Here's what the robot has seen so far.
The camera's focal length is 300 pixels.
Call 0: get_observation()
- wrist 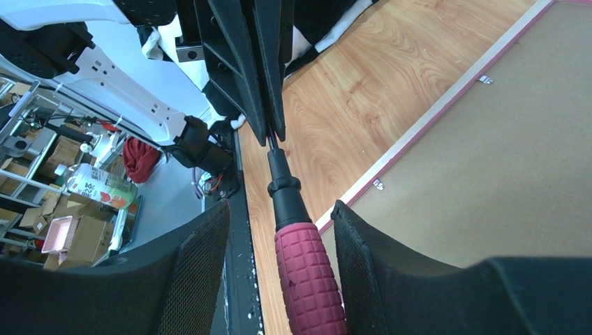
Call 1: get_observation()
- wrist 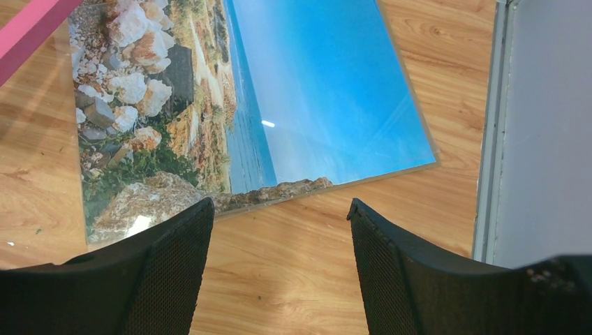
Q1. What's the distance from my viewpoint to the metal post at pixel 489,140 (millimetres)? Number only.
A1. 408

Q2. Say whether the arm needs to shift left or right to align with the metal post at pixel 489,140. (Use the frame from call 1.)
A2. right

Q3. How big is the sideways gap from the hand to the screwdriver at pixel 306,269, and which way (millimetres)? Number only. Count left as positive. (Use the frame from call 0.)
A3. -11

